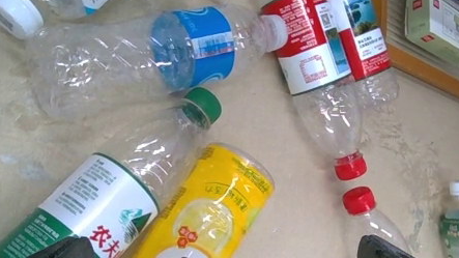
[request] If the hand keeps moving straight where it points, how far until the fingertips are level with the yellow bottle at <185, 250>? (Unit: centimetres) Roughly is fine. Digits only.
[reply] 9
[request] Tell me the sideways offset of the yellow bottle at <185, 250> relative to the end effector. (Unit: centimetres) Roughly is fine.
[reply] 4 left
